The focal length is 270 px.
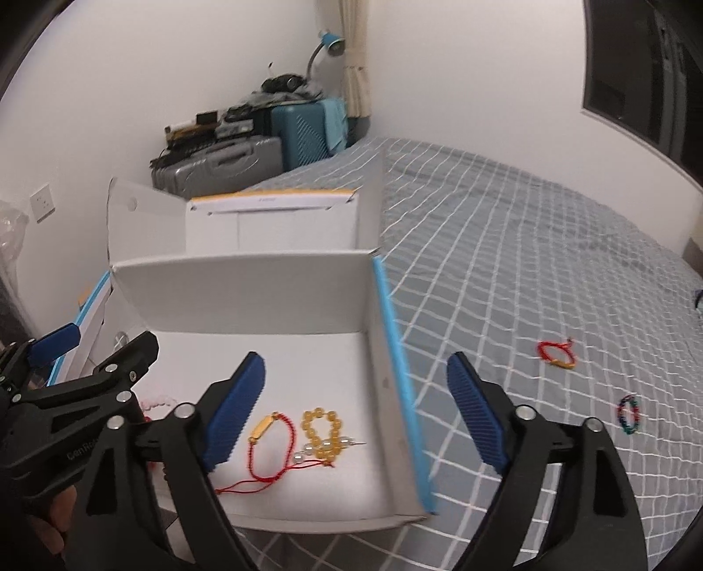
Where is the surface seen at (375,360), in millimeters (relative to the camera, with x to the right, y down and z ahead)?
(17, 77, 275)

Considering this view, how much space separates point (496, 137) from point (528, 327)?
3.052 feet

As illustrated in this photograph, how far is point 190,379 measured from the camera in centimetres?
26.9

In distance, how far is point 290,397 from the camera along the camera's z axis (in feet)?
0.881

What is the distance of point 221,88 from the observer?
74.5cm

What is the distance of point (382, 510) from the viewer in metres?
0.181

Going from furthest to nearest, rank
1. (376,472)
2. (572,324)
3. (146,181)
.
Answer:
(146,181) > (572,324) > (376,472)

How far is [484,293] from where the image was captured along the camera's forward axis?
1.383 ft

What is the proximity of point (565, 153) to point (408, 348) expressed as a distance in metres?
1.089

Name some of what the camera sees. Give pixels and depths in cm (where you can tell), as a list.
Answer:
- grey checked bedspread (527, 247): 58.2 cm
- multicolour bead bracelet (628, 414)
- red cord bracelet (556, 353)
- yellow bead bracelet (323, 432)

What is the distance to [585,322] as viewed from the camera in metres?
0.374

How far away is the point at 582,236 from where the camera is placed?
0.645 metres

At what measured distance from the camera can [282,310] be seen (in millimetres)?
306

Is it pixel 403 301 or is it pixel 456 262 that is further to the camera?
pixel 456 262

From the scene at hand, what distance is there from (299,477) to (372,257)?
0.227m

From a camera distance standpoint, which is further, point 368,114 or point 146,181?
point 368,114

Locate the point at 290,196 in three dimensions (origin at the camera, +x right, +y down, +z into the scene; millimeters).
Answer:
(-127, -165, 470)

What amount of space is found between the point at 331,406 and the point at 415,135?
1.205 metres
